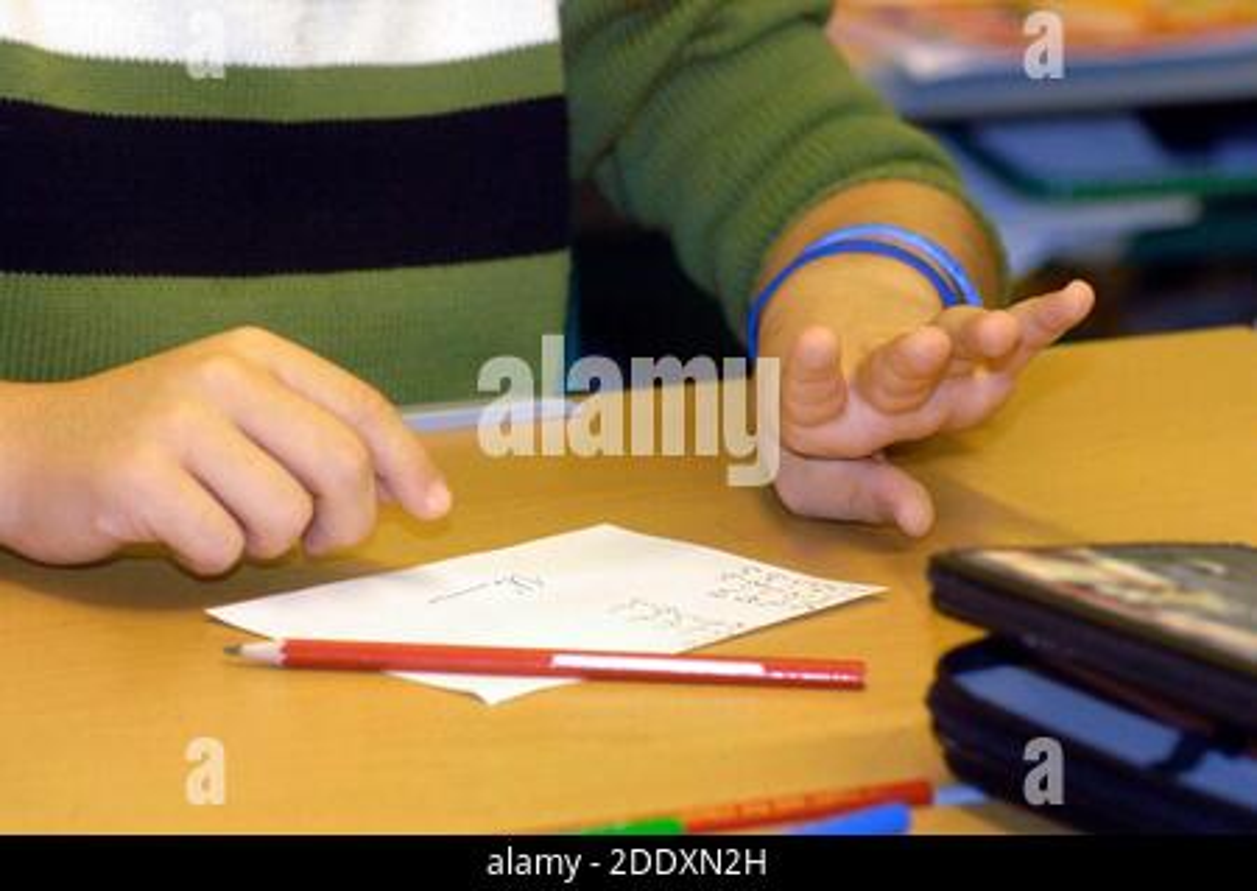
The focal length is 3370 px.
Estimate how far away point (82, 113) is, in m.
1.099
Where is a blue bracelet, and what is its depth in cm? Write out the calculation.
Location: (875, 247)
Opposite edges: (758, 294), (953, 258)
Span in the image = sqrt((953 - 758)^2 + (294 - 258)^2) = 198 px
Physical span: about 6.5 cm
Depth = focal length * physical span / span in the image = 3370 * 6.5 / 198 = 110.6 cm
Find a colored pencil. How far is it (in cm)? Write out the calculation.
Location: (551, 663)
Opposite edges: (227, 652), (864, 674)
Span in the image = sqrt((864 - 227)^2 + (674 - 652)^2) = 637 px
Physical span: about 15.5 cm
Depth = focal length * physical span / span in the image = 3370 * 15.5 / 637 = 82.0 cm
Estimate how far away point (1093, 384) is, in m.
1.077
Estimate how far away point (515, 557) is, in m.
0.909
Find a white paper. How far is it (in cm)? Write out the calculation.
Location: (551, 604)
Opposite edges: (216, 615), (875, 587)
Span in the image = sqrt((875 - 216)^2 + (615 - 587)^2) = 660 px
Physical span: about 17.1 cm
Depth = focal length * physical span / span in the image = 3370 * 17.1 / 660 = 87.3 cm
